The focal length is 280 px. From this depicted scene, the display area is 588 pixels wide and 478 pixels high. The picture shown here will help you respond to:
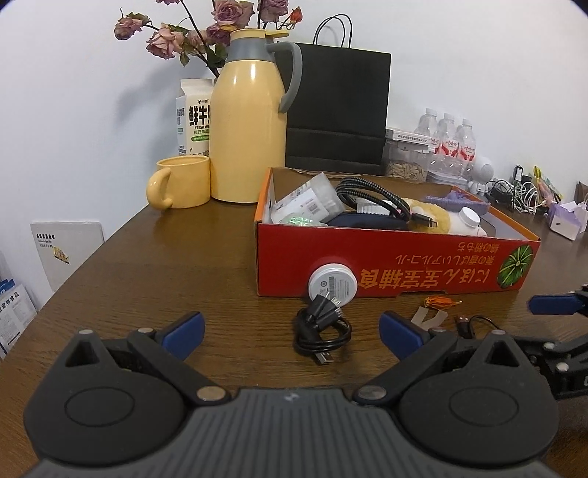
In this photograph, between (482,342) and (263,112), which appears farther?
(263,112)

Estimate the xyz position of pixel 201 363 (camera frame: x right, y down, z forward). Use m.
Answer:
(-0.063, 0.081, 0.169)

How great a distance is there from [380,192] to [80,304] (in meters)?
0.32

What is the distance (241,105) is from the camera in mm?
390

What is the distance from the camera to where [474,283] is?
24.3 centimetres

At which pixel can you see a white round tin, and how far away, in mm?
[333, 283], 217 mm

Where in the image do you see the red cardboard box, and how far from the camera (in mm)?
(397, 257), 221 mm

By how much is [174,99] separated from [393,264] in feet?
2.21

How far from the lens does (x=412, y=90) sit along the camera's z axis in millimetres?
597

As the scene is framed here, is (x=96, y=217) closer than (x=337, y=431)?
No

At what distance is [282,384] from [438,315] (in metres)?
0.15

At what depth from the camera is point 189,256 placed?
0.29m

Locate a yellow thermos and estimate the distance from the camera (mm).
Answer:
(250, 125), 405 mm

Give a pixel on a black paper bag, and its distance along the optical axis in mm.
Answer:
(338, 110), 531 mm

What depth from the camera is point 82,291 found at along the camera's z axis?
218 millimetres

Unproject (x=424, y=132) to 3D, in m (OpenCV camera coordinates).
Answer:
(0.351, -0.299, 0.625)

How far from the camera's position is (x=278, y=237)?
209 millimetres

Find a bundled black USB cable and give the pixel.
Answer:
(322, 331)

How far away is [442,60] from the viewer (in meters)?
0.55

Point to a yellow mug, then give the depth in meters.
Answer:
(180, 182), 0.411 meters

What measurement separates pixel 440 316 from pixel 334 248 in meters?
0.12

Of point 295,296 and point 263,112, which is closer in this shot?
point 295,296

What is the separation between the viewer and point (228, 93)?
384 mm
